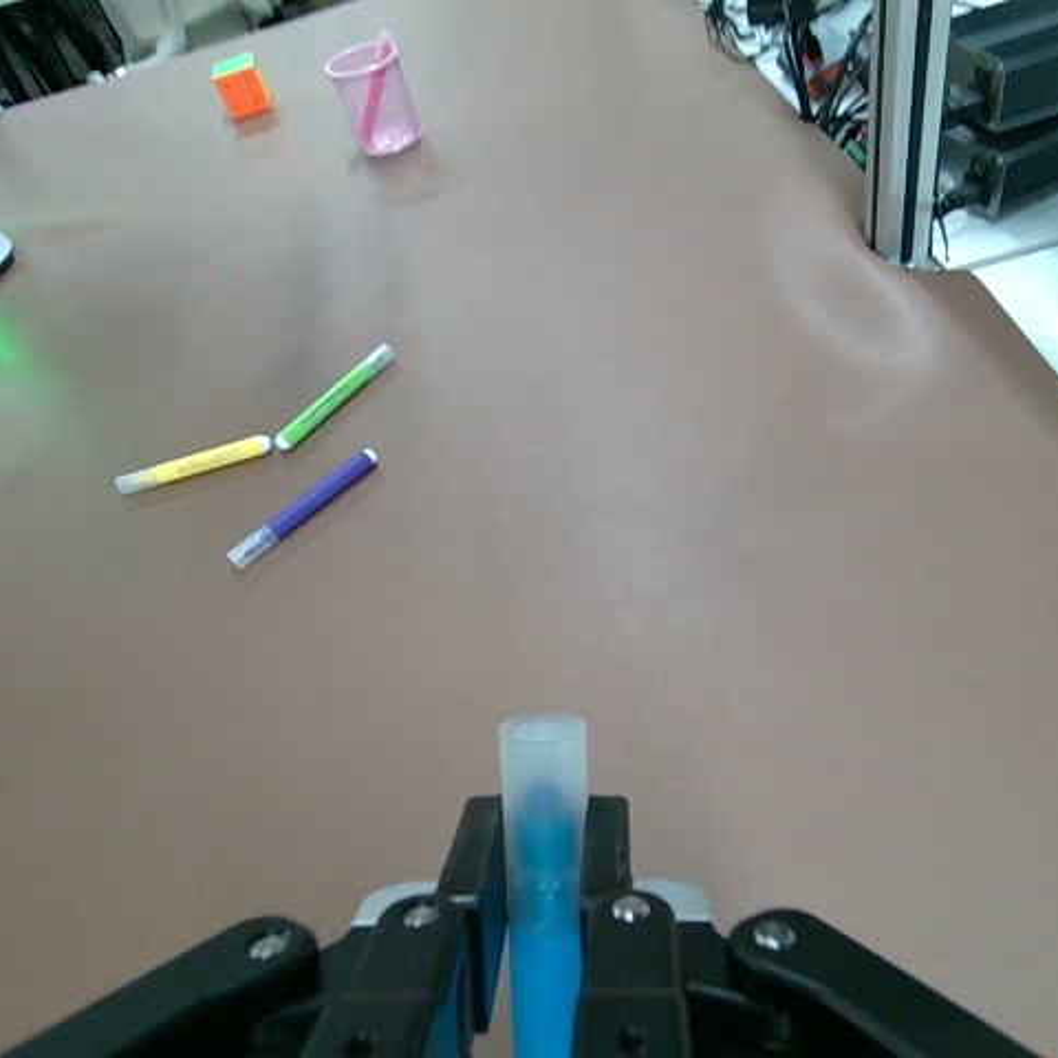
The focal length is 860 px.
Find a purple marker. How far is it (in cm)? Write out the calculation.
Pixel: (364, 461)
Opposite edges: (234, 561), (374, 454)
Apparent span = sqrt((374 - 234)^2 + (561 - 454)^2) = 176 px
Physical span ≈ 12.9 cm
Depth = focal length * physical span / apparent span = 860 * 12.9 / 176 = 63.0 cm
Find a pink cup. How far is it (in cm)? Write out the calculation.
Pixel: (369, 78)
Opposite edges: (356, 45), (389, 152)
Apparent span = sqrt((389 - 356)^2 + (152 - 45)^2) = 112 px
Physical span ≈ 12.9 cm
Depth = focal length * physical span / apparent span = 860 * 12.9 / 112 = 99.1 cm
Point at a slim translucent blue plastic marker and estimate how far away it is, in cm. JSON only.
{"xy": [541, 748], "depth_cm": 15.0}
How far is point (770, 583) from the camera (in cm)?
52.3
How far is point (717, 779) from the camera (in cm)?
44.8
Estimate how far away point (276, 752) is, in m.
0.510
